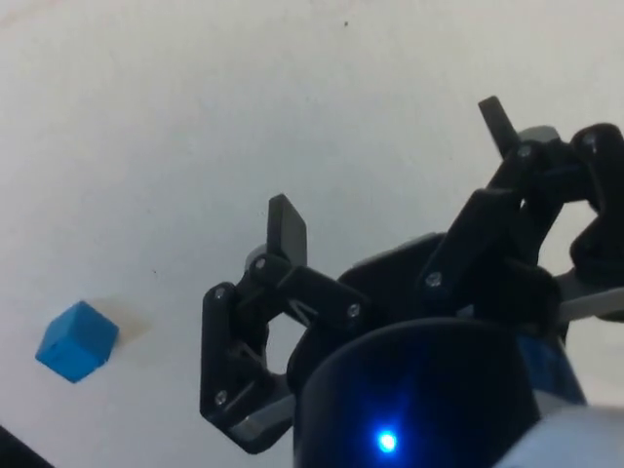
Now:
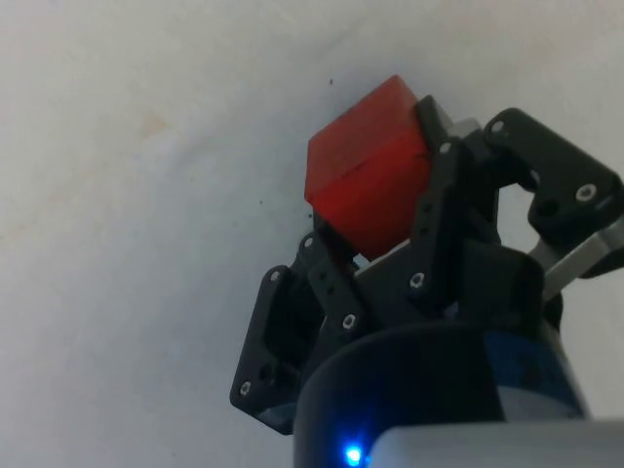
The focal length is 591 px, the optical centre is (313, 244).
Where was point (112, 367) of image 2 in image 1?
[132, 152]
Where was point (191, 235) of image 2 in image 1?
[245, 21]
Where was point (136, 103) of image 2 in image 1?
out of view
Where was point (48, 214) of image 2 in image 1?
out of view
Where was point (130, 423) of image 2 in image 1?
[127, 224]
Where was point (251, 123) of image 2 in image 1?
out of view
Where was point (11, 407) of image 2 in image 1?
[20, 182]
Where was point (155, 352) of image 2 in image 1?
[176, 144]
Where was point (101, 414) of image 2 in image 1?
[104, 208]
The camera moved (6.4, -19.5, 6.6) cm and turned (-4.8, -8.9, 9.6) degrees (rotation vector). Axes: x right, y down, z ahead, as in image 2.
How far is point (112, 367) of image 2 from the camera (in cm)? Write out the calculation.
Same point in image 1: (132, 152)
Lens distortion: small
Without the rotation = (132, 152) rotated by (4.8, 8.9, -9.6) degrees = (210, 128)
Disparity in y = 128 - 367 = -239 px
Pixels from centre = 128 - 244 = -116 px
Depth = (focal length * move down - pixels from centre * move ahead) / disparity = (591 * (-19.5) - (-116) * 6.6) / (-239) = (-11524.5 - (-765.6)) / (-239) = -10758.9 / (-239) = 45.0 cm
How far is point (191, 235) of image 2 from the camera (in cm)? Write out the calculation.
Same point in image 1: (245, 21)
Lens distortion: small
Without the rotation = (245, 21) rotated by (4.8, 8.9, -9.6) degrees = (295, -27)
Disparity in y = -27 - 235 = -262 px
Pixels from centre = -27 - 244 = -271 px
Depth = (focal length * move down - pixels from centre * move ahead) / disparity = (591 * (-19.5) - (-271) * 6.6) / (-262) = (-11524.5 - (-1788.6)) / (-262) = -9735.9 / (-262) = 37.2 cm
